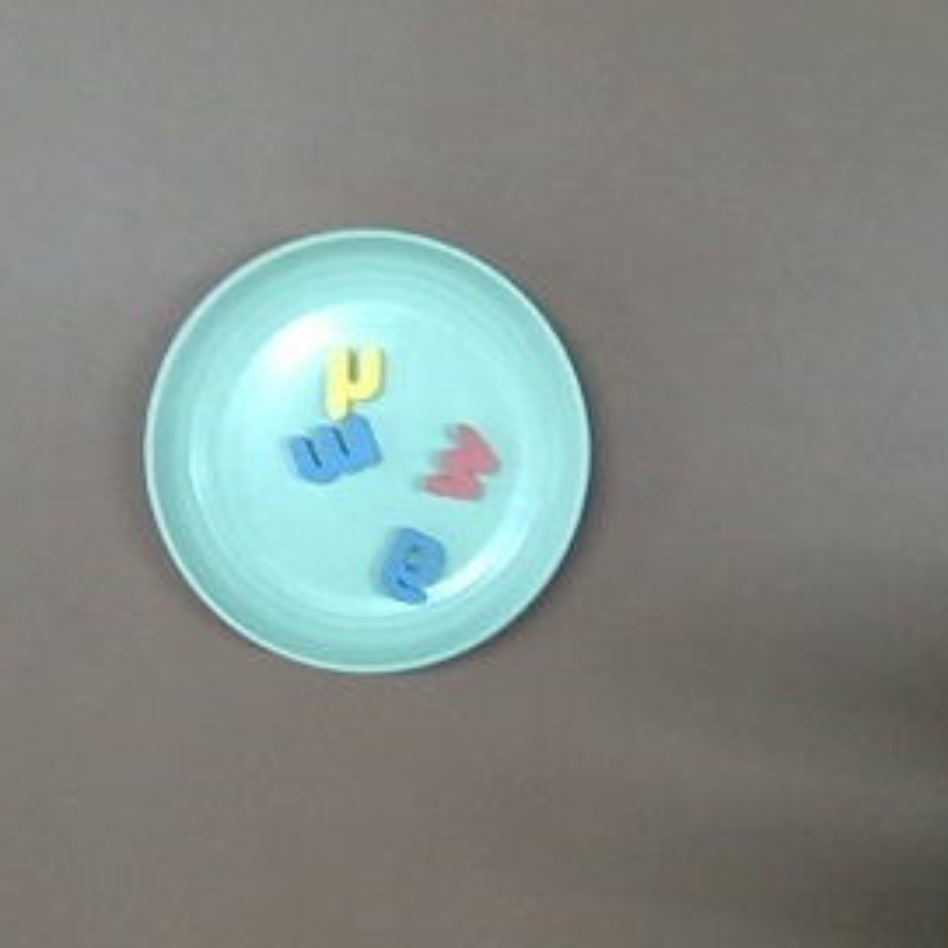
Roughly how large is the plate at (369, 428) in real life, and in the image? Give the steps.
Actual size ~ 20.0 cm
Edge pixels: (148, 451), (589, 451)
Apparent size = 589 - 148 = 441 px
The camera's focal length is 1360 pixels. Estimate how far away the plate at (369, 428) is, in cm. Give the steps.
Distance = focal length * actual size / apparent size = 1360 * 20.0 / 441 = 61.7 cm
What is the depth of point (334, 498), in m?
0.634
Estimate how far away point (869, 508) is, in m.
0.631
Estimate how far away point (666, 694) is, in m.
0.643
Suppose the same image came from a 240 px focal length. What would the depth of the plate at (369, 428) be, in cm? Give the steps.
Distance = focal length * actual size / apparent size = 240 * 20.0 / 441 = 10.9 cm
